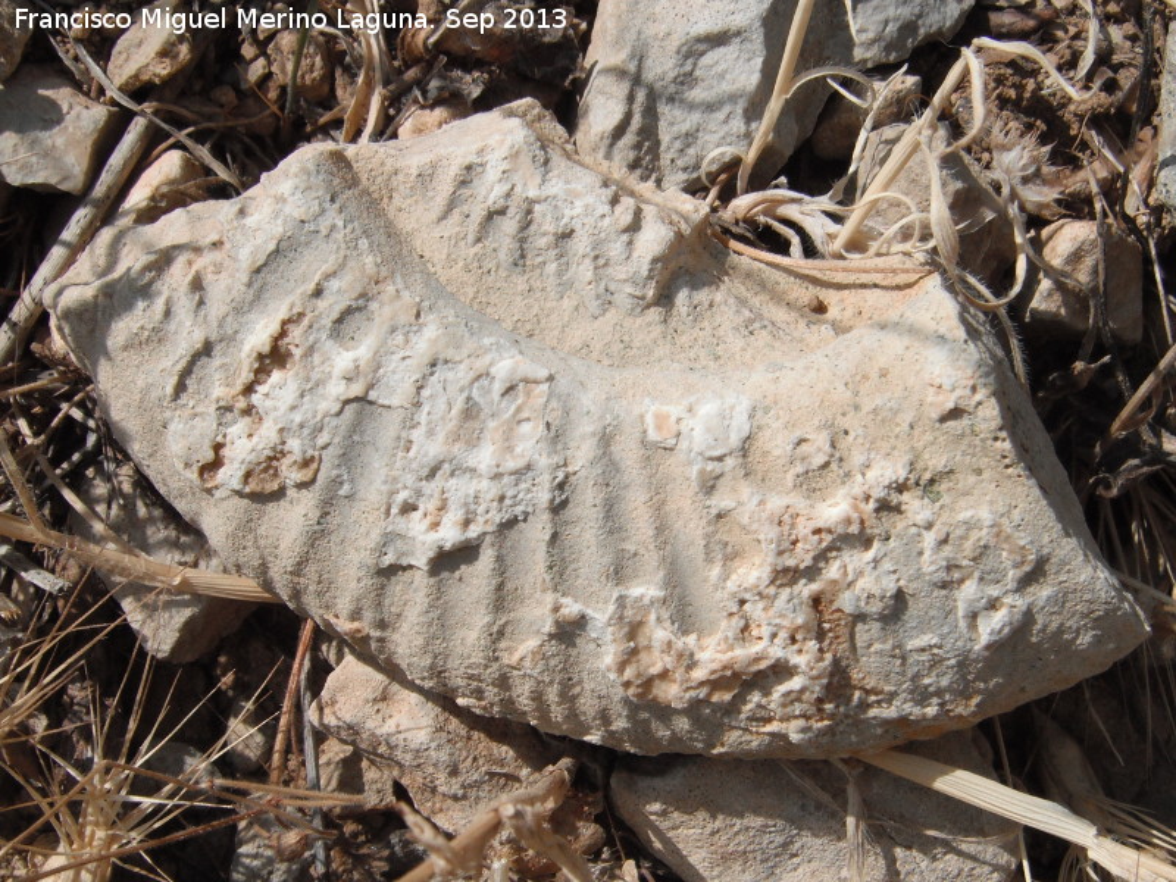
I'd like the real length of the weathered stone at (593, 449), please.
~13.8 centimeters
will need to grip the weathered stone at (593, 449), how wide is it
~6.6 centimeters
Estimate the distance between the camera and the weathered stone at (593, 449).
~18.1 centimeters
